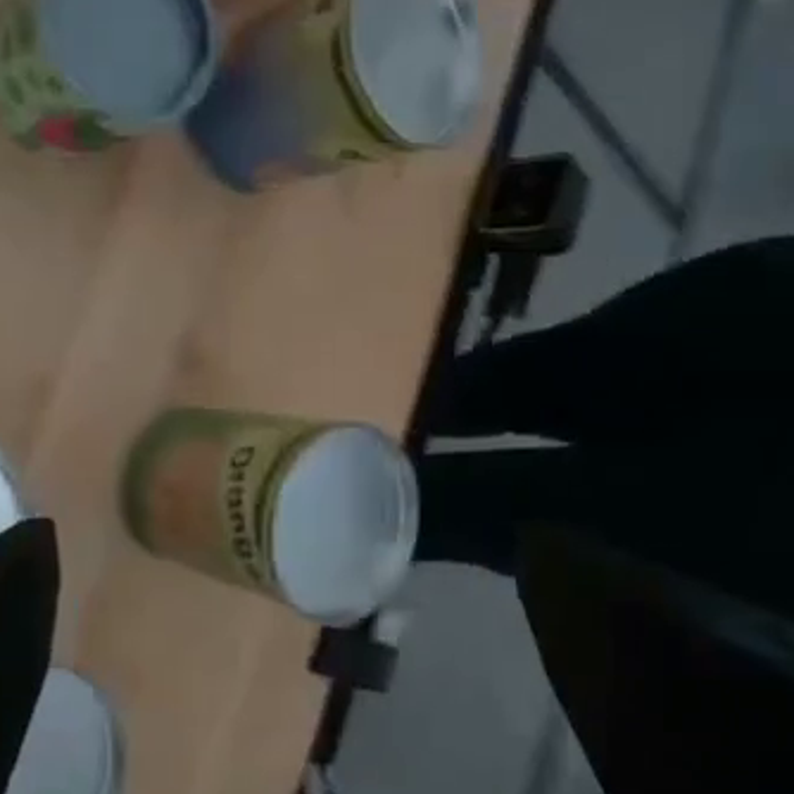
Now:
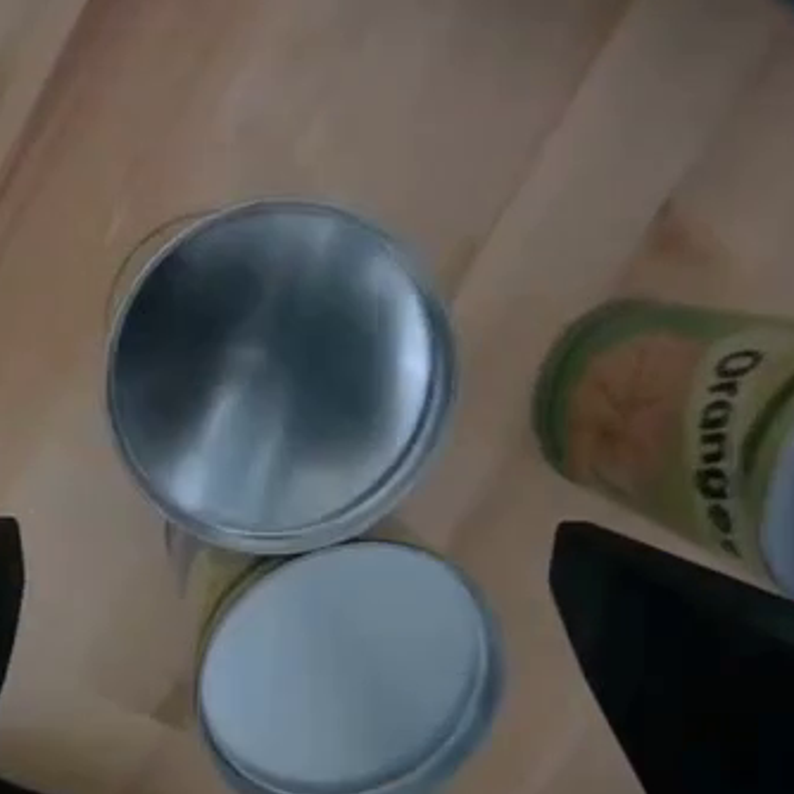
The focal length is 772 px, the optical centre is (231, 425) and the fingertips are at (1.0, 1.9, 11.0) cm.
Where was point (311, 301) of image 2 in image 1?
out of view
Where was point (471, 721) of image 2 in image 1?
out of view
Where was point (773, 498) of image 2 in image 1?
[278, 551]
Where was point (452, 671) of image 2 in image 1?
[89, 758]
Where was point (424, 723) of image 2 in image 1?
out of view
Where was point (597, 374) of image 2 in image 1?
[159, 473]
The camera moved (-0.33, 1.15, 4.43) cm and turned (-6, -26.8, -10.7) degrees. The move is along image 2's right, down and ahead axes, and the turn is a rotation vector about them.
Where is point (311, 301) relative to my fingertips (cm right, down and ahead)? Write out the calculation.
In image 1: out of view, so can't triangulate
Estimated depth ≈ 14.1 cm
Right of the camera = (x − centre x) × depth / focal length = (311 − 231) × 14.1 / 772 = 1.5 cm
Down from the camera = (y − centre y) × depth / focal length = (301 − 425) × 14.1 / 772 = -2.3 cm
Offset = (right, down, depth) − fingertips = (1.5, -2.3, 14.1) − (1.0, 1.9, 11.0) = (0.5, -4.2, 3.1) cm
Between the fingers? no
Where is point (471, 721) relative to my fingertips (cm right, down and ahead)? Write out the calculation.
In image 1: out of view, so can't triangulate
Estimated depth ≈ 16.9 cm
Right of the camera = (x − centre x) × depth / focal length = (471 − 231) × 16.9 / 772 = 5.3 cm
Down from the camera = (y − centre y) × depth / focal length = (721 − 425) × 16.9 / 772 = 6.5 cm
Offset = (right, down, depth) − fingertips = (5.3, 6.5, 16.9) − (1.0, 1.9, 11.0) = (4.3, 4.6, 5.9) cm
Between the fingers? no
